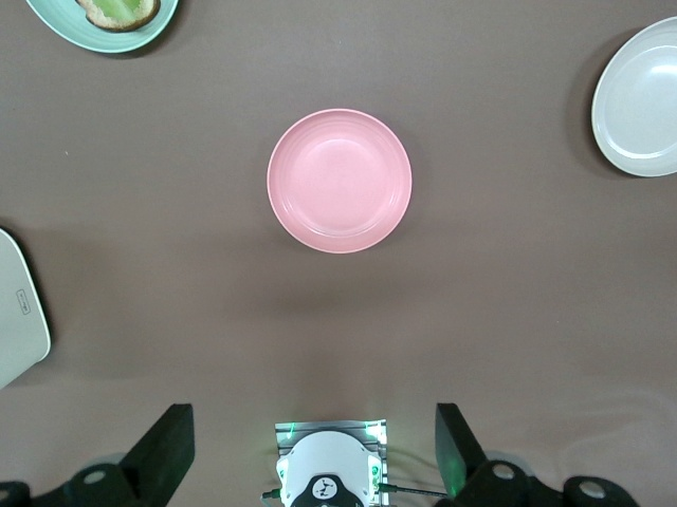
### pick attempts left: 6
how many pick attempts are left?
There are 6 pick attempts left.

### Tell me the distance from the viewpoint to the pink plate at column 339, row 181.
That's 58.2 cm.

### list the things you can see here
I can see three plates, a bread slice with something green on it, a white rounded object at the left edge, black gripper fingers and a white device with a cable.

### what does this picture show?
It shows a wrist camera view of a grey-brown tabletop with plates spread around and gripper parts along the bottom edge.

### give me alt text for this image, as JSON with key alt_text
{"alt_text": "Top-down view of plates on a grey-brown table, with black gripper fingers at the bottom"}

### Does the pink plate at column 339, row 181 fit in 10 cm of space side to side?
no

